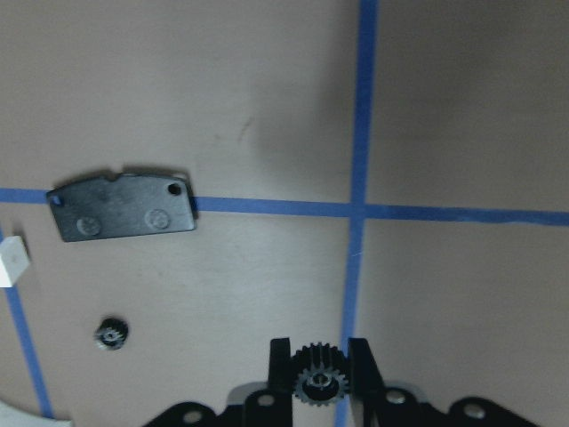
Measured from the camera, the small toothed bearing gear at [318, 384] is 15.0 centimeters away.
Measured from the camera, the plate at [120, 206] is 25.6 centimeters away.
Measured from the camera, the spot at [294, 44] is 22.8 centimeters away.
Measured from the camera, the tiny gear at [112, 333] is 29.6 centimeters away.
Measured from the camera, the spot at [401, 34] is 22.5 centimeters away.
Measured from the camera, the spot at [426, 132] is 24.5 centimeters away.
